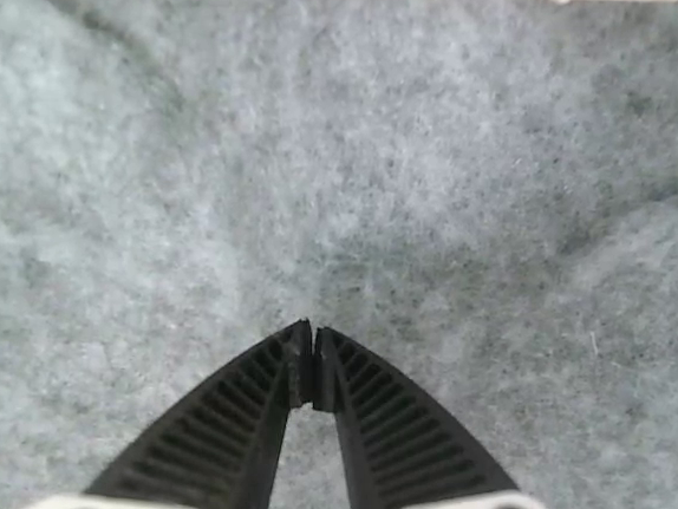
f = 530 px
> Camera distance of point column 129, row 245, in centimeters? Leave out the unit.
12.0
> please estimate depth for point column 232, row 289
Give it in centimeters. Leave out the unit.
12.4
> Measure the straight-line distance from point column 125, row 352 to point column 384, row 211. Give it in centimeters. Leave out the unit.
6.9
> what's the real distance point column 232, row 289 to point column 658, row 445
Give it in centimeters. Leave out the unit.
11.9
> What distance is point column 125, row 352 from the camera at, in centimeters? Leave out the unit.
12.7
> What's the straight distance from point column 164, row 248 over to point column 439, row 340, in centimeters? Leave out the unit.
6.8
> does point column 384, row 211 exceed 7 centimetres in distance from the camera
(yes/no)
yes
